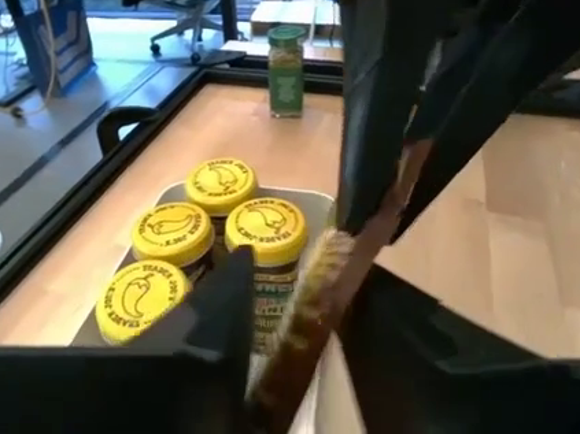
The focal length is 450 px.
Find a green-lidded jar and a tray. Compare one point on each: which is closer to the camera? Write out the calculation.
Green-lidded jar: pixel (285, 36), depth ≈ 53.2 cm
Tray: pixel (313, 201), depth ≈ 33.1 cm
Comparison: 33.1 < 53.2
Answer: tray
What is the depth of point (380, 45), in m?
0.095
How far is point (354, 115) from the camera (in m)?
0.102
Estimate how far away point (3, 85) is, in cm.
299.4
